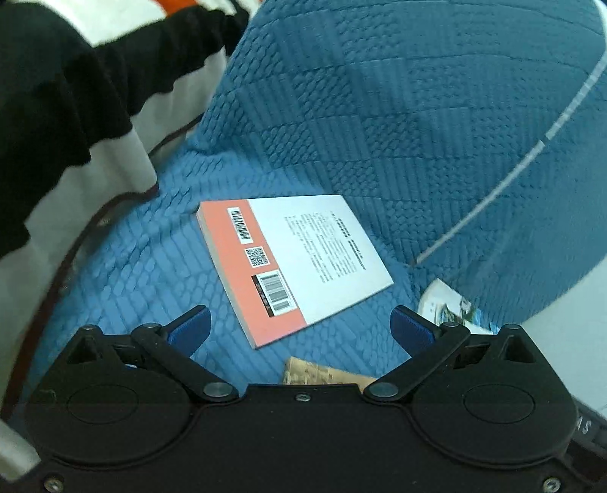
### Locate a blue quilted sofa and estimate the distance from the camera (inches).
<379, 113>, 12 in

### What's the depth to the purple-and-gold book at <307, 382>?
I can't find the purple-and-gold book in this picture.

